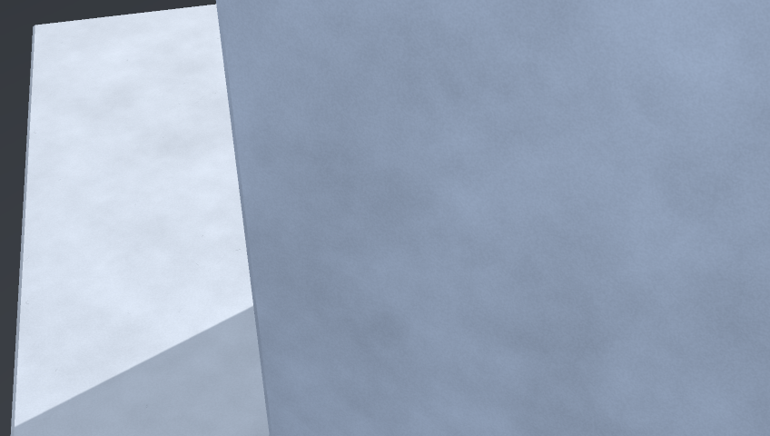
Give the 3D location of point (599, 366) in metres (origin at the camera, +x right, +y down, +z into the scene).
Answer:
(0.070, 0.049, 0.436)

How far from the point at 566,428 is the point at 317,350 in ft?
0.335

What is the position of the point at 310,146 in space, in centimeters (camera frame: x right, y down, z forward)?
(-2.5, -2.4, 44.7)

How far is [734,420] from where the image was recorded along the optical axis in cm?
42.0

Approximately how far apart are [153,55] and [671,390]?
54.9cm

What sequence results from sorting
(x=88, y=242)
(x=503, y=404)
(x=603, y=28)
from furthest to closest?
(x=88, y=242) → (x=503, y=404) → (x=603, y=28)

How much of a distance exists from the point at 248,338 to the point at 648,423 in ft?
0.901

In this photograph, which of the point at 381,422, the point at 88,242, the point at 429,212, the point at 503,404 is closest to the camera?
the point at 429,212

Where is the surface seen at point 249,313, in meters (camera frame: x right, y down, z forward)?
(-0.069, 0.049, 0.681)

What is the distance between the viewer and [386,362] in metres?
0.491

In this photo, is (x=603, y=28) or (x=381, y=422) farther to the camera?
(x=381, y=422)

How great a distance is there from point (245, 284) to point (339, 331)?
8.35 inches

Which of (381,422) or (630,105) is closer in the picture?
(630,105)

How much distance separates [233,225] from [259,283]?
9.47 inches

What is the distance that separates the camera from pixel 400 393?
49.6 cm

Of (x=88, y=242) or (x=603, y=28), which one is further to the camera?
(x=88, y=242)

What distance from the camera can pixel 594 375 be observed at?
0.440m

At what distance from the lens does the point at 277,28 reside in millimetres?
425

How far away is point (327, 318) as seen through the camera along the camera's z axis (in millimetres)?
493

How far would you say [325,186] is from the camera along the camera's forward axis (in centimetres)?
45.4

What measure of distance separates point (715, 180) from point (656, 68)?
0.037 metres

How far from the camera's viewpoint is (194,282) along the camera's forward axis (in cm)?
70.2

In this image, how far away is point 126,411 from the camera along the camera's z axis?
2.062ft
